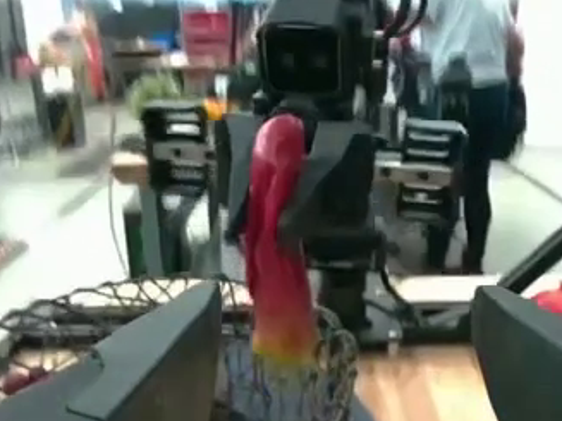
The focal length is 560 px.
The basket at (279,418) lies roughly four hundred eleven millimetres from the fingertips.
